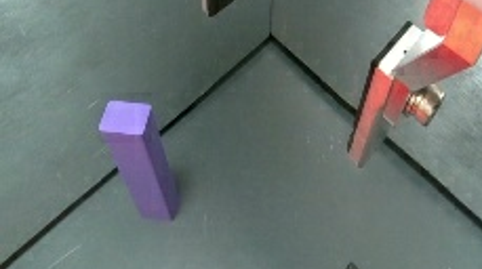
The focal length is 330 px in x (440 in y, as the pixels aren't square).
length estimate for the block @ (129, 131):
0.098 meters.
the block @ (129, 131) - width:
0.034 meters.
